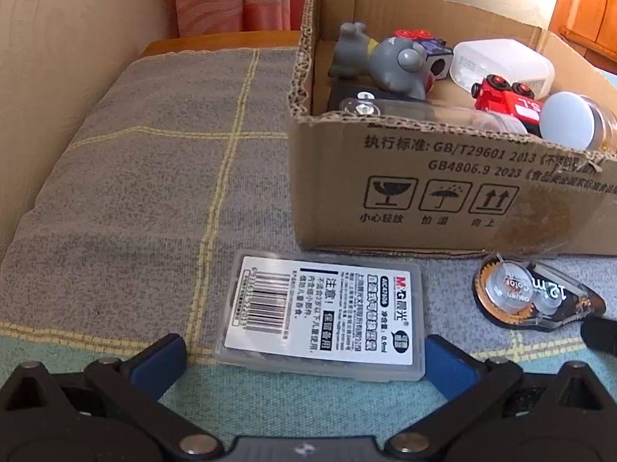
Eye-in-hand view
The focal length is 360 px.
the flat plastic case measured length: 3.5 inches
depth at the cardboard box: 5.6 inches
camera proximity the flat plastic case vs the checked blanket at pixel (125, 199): the flat plastic case
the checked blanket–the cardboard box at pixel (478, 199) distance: 7.4 inches
